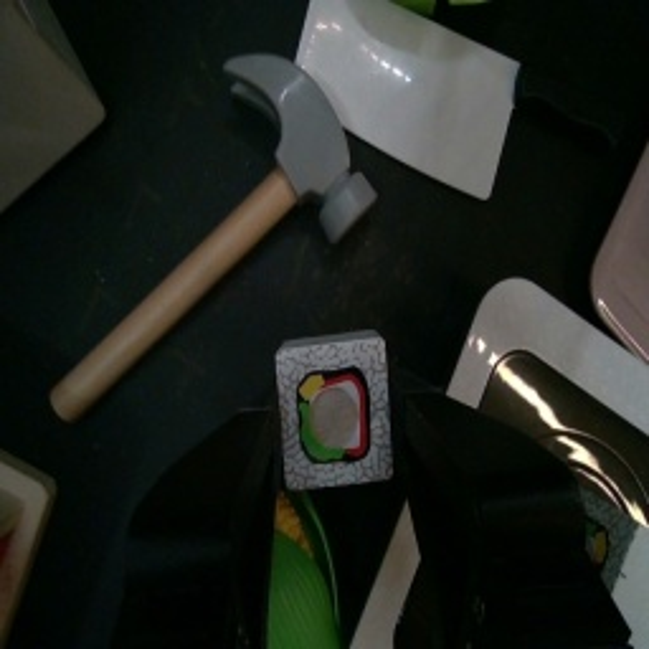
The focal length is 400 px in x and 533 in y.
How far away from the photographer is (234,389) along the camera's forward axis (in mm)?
187

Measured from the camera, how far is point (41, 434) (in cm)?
18.6

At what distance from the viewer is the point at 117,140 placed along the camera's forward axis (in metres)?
0.19

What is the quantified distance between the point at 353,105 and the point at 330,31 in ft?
0.10

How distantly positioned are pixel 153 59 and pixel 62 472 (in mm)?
155

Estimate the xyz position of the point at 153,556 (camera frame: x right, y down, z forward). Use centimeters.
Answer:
(-3.0, 3.0, 6.9)

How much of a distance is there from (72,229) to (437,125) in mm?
180

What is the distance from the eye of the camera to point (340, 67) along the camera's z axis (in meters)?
0.19

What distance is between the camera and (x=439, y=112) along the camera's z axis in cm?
19.2

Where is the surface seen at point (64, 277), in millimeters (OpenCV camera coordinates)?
(-125, -18, 188)

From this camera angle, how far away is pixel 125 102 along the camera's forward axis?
19.0 cm

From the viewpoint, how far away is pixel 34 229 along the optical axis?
0.19m

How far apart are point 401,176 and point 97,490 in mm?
183

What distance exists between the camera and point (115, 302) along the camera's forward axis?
18.9 cm

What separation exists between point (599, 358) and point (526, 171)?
0.07 meters

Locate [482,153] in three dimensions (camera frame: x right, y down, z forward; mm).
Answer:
(76, -63, 192)

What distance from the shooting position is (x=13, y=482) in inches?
6.89

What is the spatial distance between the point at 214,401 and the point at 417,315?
10.1 centimetres
